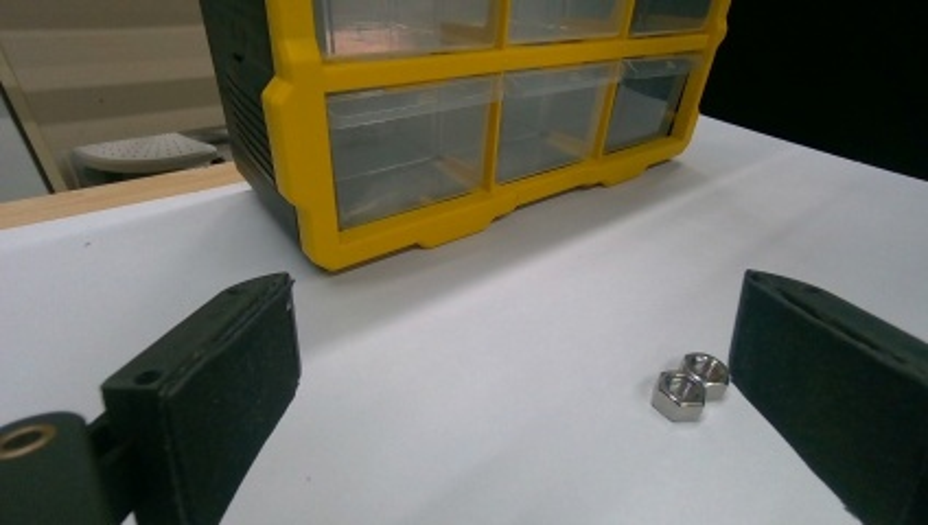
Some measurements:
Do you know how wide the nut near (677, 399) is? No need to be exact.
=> About 1 inch.
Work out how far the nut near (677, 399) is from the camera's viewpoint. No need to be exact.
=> About 8 inches.
